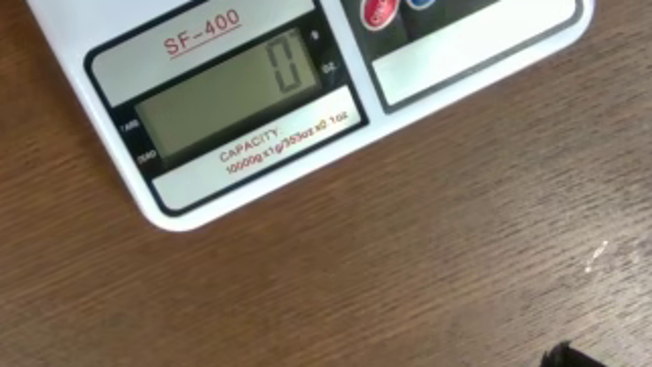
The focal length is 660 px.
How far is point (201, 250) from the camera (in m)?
0.22
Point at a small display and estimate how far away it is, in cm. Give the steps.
Position in the image: (264, 80)
Endpoints: (148, 132), (308, 58)
Span in pixels = √((308 - 148)² + (132 - 58)²) = 176 px
Physical span ≈ 5.1 cm
Distance = focal length × physical span / span in pixels = 660 × 5.1 / 176 = 19.1 cm
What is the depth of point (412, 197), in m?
0.22
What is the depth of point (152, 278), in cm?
21.7
